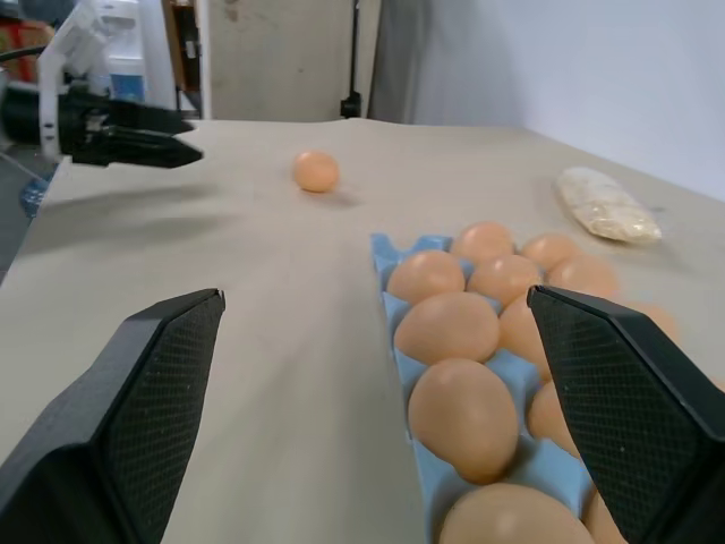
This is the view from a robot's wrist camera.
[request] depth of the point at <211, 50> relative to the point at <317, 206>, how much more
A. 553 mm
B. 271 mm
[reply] A
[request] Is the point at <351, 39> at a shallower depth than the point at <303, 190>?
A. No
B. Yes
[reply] A
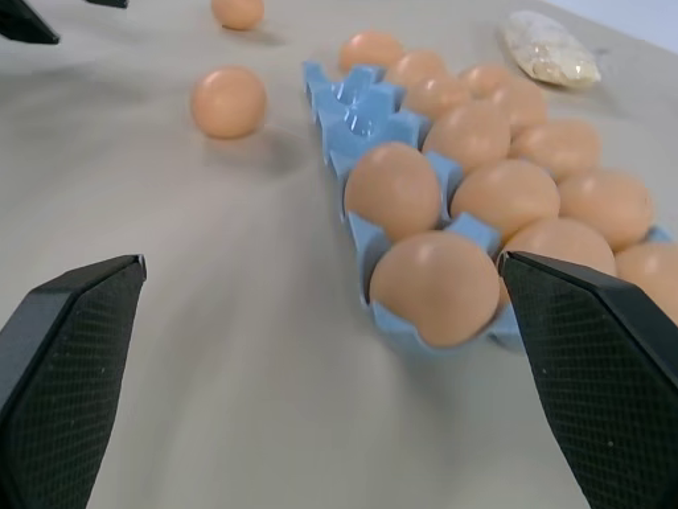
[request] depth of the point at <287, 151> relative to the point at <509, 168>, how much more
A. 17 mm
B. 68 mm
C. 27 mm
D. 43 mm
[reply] B
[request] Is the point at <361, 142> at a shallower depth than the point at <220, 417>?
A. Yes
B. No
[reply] B
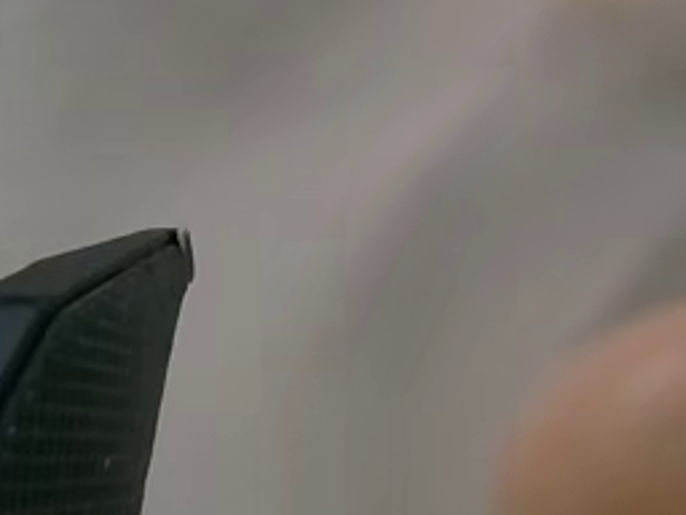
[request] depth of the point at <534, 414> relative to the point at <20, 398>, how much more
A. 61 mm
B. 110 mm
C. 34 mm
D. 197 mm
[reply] A
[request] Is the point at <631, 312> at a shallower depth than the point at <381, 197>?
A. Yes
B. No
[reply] A
